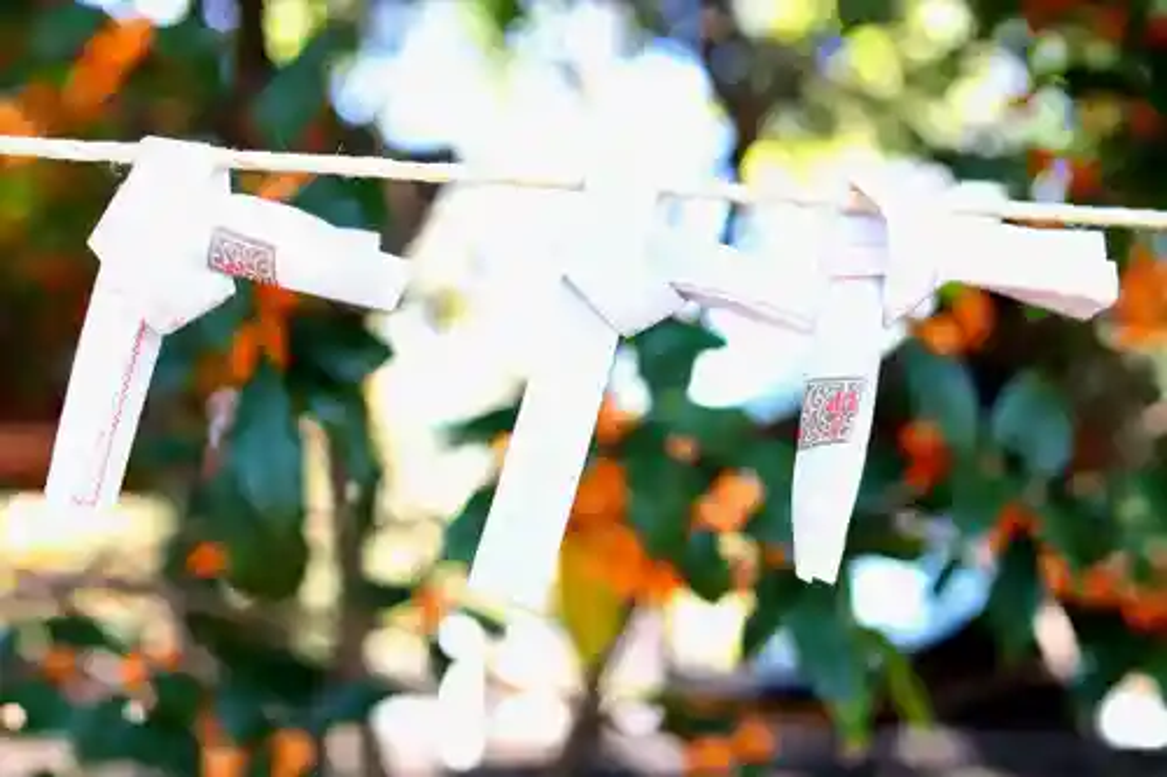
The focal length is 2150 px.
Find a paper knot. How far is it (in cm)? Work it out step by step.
Location: (164, 234)
Endpoints: (159, 332), (169, 138)
Size in the image = sqrt((169 - 159)^2 + (332 - 138)^2) = 194 px
Real size ≈ 4.3 cm
Distance = focal length * real size / size in the image = 2150 * 4.3 / 194 = 47.7 cm
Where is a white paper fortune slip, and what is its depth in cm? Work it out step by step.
Location: (568, 393)
Endpoints: (502, 598), (638, 187)
Size in the image = sqrt((638 - 502)^2 + (598 - 187)^2) = 433 px
Real size ≈ 9.6 cm
Distance = focal length * real size / size in the image = 2150 * 9.6 / 433 = 47.7 cm
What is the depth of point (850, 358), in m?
0.48
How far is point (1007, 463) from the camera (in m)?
0.69
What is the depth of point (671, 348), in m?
0.64
